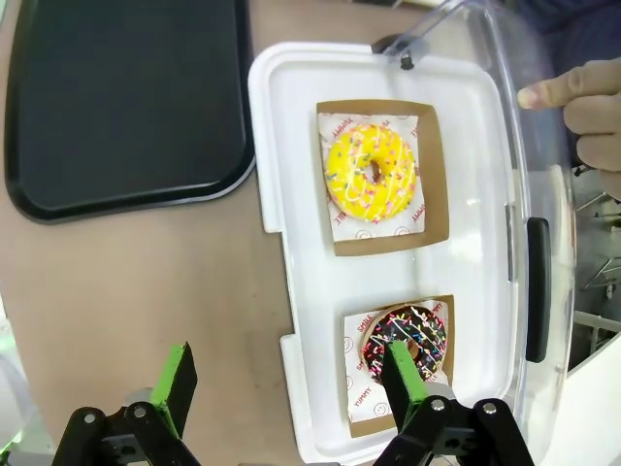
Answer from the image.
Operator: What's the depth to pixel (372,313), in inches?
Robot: Somewhere near 14.0 inches.
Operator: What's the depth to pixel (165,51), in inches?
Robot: Somewhere near 11.6 inches.
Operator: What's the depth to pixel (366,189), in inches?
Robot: Somewhere near 12.4 inches.
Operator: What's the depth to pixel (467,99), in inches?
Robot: Somewhere near 15.2 inches.
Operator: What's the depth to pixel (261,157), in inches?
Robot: Somewhere near 11.9 inches.
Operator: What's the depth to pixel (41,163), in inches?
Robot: Somewhere near 10.7 inches.
